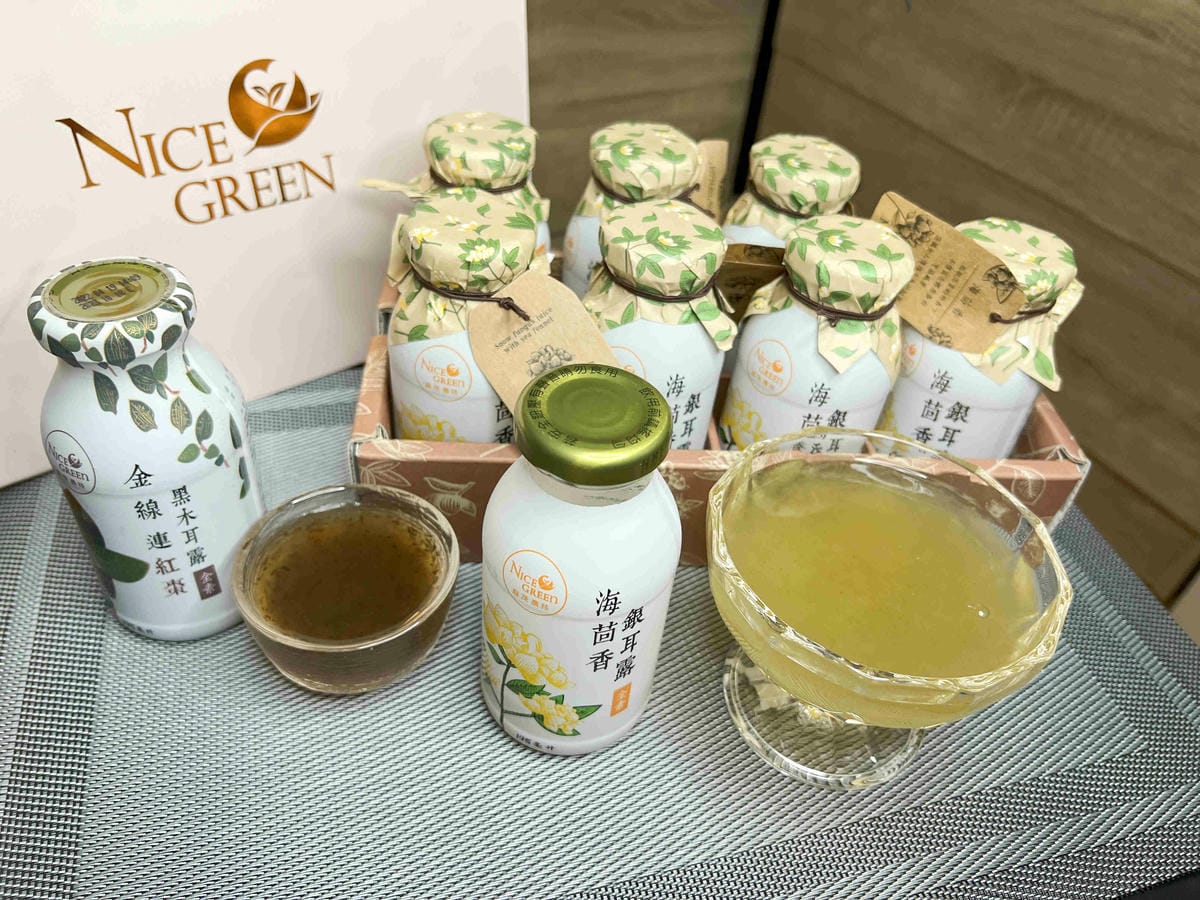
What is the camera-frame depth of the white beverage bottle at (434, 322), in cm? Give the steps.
Edges: (470, 188), (463, 442)
True span parallel to the image plane ≈ 9.5 cm
Span in the image = sqrt((470 - 463)^2 + (442 - 188)^2) = 254 px
Focal length ≈ 900 px
Distance = focal length * true span / span in the image = 900 * 9.5 / 254 = 33.7 cm
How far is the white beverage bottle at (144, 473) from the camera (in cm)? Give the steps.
Edges: (118, 257), (187, 639)
True span parallel to the image plane ≈ 12.7 cm
Span in the image = sqrt((187 - 118)^2 + (639 - 257)^2) = 388 px
Distance = focal length * true span / span in the image = 900 * 12.7 / 388 = 29.5 cm
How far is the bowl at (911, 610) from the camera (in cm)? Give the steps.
Edges: (708, 585), (1072, 587)
True span parallel to the image plane ≈ 11.9 cm
Span in the image = sqrt((1072 - 708)^2 + (587 - 585)^2) = 364 px
Distance = focal length * true span / span in the image = 900 * 11.9 / 364 = 29.4 cm
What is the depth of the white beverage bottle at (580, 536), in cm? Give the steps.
Edges: (585, 364), (578, 756)
True span parallel to the image plane ≈ 11.9 cm
Span in the image = sqrt((585 - 578)^2 + (756 - 364)^2) = 392 px
Distance = focal length * true span / span in the image = 900 * 11.9 / 392 = 27.3 cm
